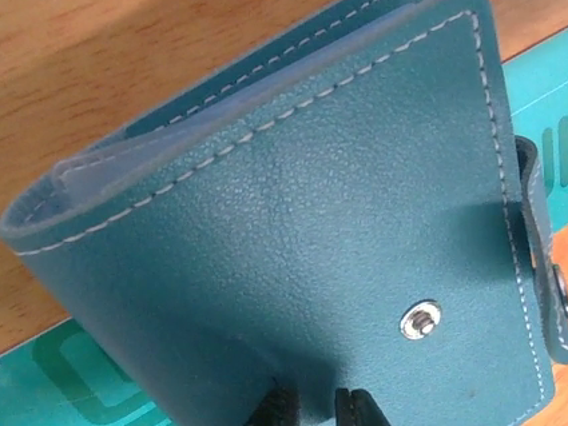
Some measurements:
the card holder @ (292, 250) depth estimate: 3.0 inches
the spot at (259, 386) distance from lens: 3.4 inches
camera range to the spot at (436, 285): 3.6 inches
